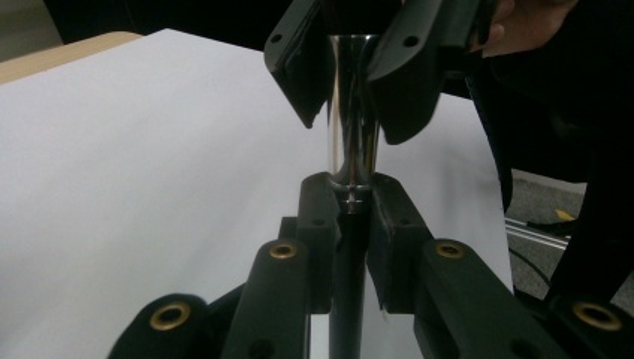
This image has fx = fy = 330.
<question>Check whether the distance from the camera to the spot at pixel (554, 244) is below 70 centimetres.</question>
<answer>no</answer>
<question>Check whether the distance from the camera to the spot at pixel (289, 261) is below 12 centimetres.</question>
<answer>yes</answer>
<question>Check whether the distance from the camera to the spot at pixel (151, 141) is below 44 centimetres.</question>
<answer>yes</answer>
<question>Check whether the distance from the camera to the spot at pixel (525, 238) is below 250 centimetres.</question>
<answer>yes</answer>
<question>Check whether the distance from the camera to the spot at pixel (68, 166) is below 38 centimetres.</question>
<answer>yes</answer>
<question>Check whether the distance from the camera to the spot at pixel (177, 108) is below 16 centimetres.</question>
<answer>no</answer>
